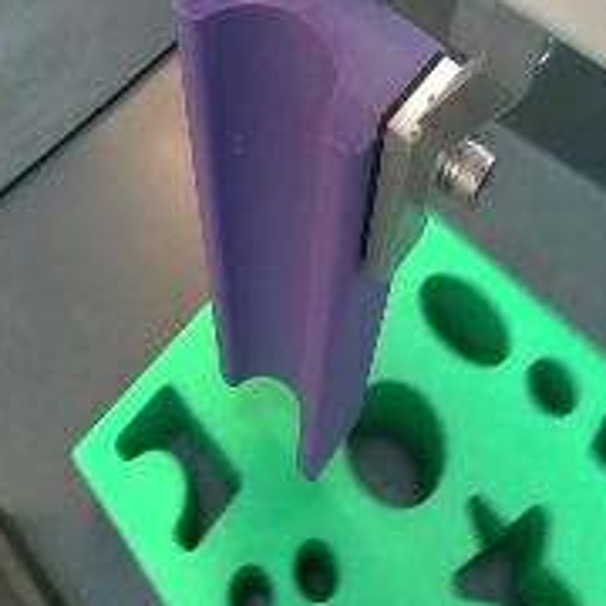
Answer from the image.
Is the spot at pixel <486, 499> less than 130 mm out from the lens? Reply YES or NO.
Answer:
NO
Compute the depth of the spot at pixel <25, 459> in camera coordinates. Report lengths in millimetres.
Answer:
Its depth is about 313 mm.
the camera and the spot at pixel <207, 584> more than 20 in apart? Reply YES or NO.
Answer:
NO
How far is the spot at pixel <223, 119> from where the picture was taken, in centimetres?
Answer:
13.9 cm.
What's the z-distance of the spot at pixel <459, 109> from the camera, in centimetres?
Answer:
10.1 cm from the camera.
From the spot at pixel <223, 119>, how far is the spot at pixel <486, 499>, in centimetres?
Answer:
19.9 cm or so.
